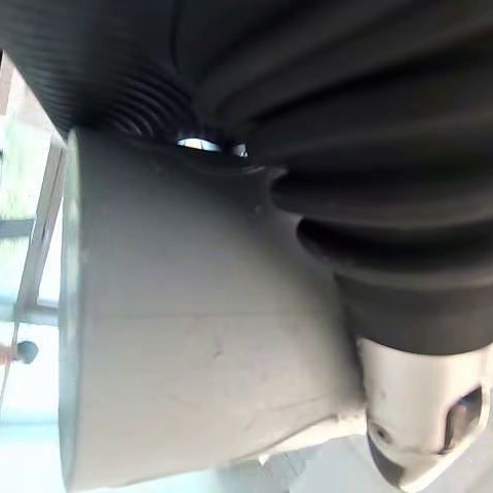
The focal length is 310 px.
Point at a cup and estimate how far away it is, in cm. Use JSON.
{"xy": [187, 338], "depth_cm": 6.1}
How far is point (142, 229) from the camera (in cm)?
6.5
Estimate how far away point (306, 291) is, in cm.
7.4
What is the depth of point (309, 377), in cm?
7.0
